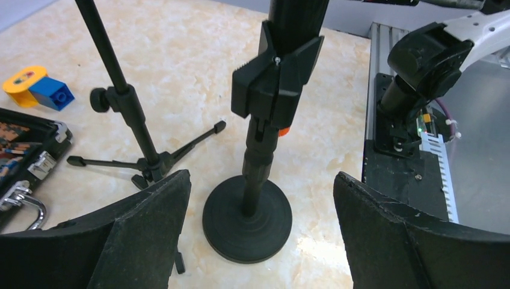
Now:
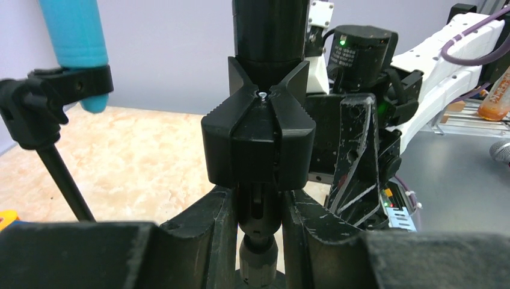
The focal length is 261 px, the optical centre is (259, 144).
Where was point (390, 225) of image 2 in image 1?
[420, 148]
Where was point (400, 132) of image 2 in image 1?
[472, 44]
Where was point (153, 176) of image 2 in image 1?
[180, 60]
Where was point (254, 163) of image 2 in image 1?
moved
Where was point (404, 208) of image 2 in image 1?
[440, 135]
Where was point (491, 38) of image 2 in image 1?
out of view
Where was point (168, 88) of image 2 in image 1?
out of view
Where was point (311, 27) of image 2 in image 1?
out of view
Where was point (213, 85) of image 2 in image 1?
out of view
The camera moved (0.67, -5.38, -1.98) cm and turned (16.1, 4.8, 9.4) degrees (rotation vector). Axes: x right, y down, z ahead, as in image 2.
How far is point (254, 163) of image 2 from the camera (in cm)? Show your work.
Same point in image 1: it moved, so can't triangulate
Depth ≈ 8.7 cm
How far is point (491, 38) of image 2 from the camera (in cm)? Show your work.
Same point in image 1: out of view, so can't triangulate
Depth ≈ 37.6 cm
